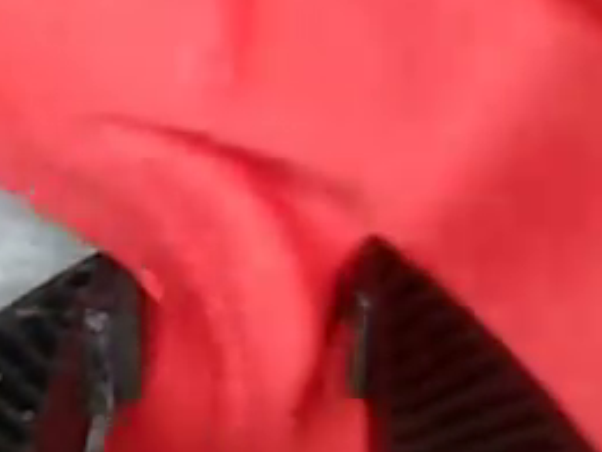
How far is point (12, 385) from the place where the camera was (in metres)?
0.105

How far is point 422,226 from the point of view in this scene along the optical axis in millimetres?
146

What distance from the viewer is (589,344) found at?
0.152 metres

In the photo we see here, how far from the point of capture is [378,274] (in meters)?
0.131

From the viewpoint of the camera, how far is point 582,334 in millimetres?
152
